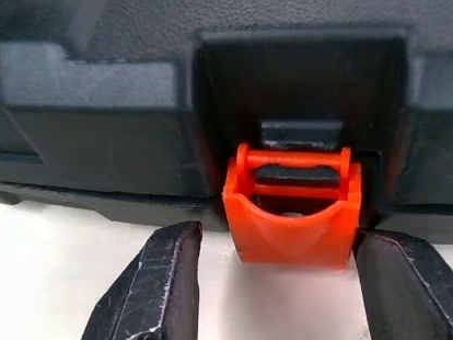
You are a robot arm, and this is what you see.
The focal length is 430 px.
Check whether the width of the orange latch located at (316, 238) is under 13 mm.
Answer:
no
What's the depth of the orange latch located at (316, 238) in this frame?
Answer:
about 93 mm
